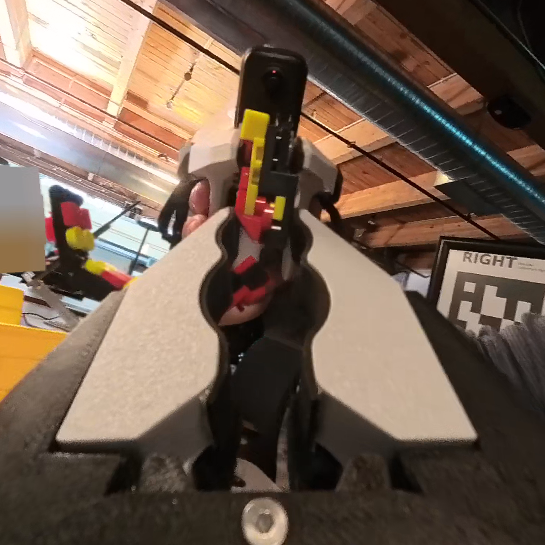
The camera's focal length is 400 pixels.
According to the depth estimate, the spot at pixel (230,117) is 4.34 m from the camera.
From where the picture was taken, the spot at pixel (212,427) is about 0.07 m away.
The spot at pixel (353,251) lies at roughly 0.11 m from the camera.
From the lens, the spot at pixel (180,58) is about 4.39 m away.
